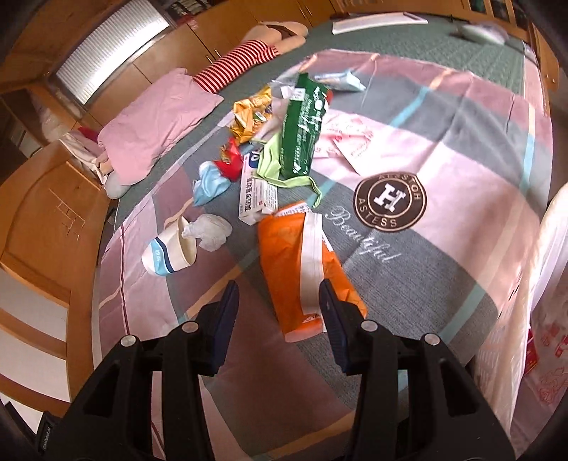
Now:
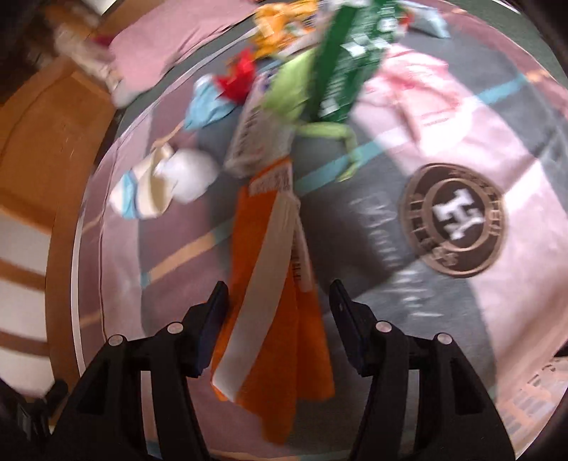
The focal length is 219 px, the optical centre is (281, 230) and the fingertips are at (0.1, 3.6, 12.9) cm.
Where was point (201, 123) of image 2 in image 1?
[209, 198]
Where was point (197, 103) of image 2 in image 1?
[202, 183]
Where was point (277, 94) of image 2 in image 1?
[265, 166]
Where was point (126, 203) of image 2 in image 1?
[157, 263]
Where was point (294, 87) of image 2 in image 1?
[273, 160]
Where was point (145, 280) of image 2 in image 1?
[184, 319]
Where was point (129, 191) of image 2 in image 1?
[159, 253]
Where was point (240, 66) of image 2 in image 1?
[232, 152]
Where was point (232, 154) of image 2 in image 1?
[243, 209]
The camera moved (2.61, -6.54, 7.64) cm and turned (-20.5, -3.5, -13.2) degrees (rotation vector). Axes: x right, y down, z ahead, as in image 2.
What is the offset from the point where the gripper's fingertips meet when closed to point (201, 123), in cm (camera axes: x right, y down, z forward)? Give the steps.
Same point in image 1: (209, 198)
Lens distortion: too large to triangulate
Depth ≈ 21.9 cm
Right of the camera ≈ -9.2 cm
Down from the camera ≈ -12.3 cm
From the fingertips = (right, down, depth) - fingertips = (-9.2, -12.3, 21.9) - (0.1, 3.6, 12.9) = (-9.3, -15.9, 9.0) cm
Between the fingers? no
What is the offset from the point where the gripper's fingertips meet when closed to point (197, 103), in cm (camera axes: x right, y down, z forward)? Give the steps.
Same point in image 1: (202, 183)
Lens distortion: too large to triangulate
Depth ≈ 20.8 cm
Right of the camera ≈ -9.7 cm
Down from the camera ≈ -14.6 cm
From the fingertips = (right, down, depth) - fingertips = (-9.7, -14.6, 20.8) - (0.1, 3.6, 12.9) = (-9.8, -18.2, 7.9) cm
Between the fingers? no
